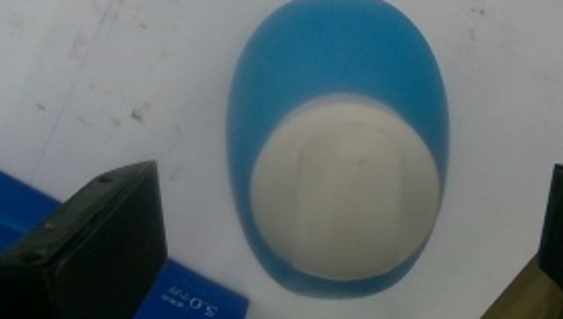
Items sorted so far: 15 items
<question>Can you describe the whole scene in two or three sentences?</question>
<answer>A blue oval object with a round white part is in the middle of a whitish surface marked with small dark smudges. My black gripper fingers show at the left and right edges. A flat-looking blue item with white print is at the lower left, and part of a brown item is at the lower right.</answer>
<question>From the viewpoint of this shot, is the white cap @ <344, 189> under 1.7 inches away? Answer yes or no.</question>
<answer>No</answer>
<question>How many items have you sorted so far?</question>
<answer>15 items</answer>
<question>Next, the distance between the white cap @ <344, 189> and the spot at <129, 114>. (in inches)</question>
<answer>9.1</answer>
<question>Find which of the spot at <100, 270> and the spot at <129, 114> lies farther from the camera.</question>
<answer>spot at <129, 114></answer>
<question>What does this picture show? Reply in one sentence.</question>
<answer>A rounded blue object with a white circular part sits on a pale surface between my black gripper fingers.</answer>
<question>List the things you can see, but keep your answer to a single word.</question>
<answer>Objects</answer>
